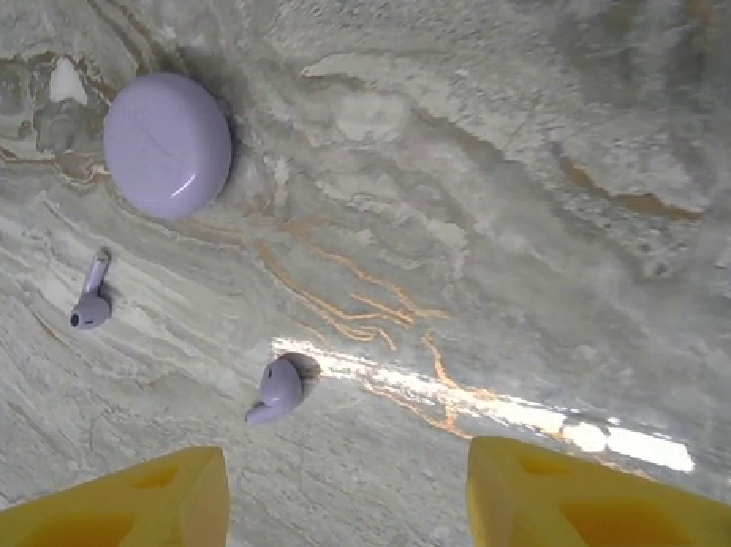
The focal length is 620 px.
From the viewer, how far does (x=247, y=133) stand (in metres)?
0.207

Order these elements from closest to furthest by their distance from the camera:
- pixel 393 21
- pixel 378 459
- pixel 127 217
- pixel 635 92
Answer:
pixel 635 92, pixel 393 21, pixel 378 459, pixel 127 217

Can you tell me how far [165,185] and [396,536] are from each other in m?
0.146

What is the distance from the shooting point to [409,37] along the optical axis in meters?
0.175

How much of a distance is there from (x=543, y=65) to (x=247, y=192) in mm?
105

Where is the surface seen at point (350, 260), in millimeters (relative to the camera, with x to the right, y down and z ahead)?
(-5, -5, 202)

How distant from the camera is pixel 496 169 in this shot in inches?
6.89

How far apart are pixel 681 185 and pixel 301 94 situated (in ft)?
0.369

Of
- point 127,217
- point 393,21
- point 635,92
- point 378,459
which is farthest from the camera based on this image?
point 127,217

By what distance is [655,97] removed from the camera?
0.504 ft

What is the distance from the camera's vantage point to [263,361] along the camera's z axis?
229 mm

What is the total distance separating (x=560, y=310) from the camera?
178 mm

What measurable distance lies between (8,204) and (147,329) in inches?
3.61

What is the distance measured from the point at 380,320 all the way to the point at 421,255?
27mm

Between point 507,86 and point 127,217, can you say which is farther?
point 127,217

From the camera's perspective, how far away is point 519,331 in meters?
0.184

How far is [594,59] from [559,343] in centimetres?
7.9

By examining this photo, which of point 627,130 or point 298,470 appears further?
point 298,470

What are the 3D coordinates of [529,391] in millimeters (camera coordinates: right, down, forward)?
(48, 35, 188)

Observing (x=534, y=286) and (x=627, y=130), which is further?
(x=534, y=286)

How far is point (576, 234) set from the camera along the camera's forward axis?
0.558ft

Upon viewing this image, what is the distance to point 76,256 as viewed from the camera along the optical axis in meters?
0.258

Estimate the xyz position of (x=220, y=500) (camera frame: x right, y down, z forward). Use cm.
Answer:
(-2.1, 3.3, 9.2)
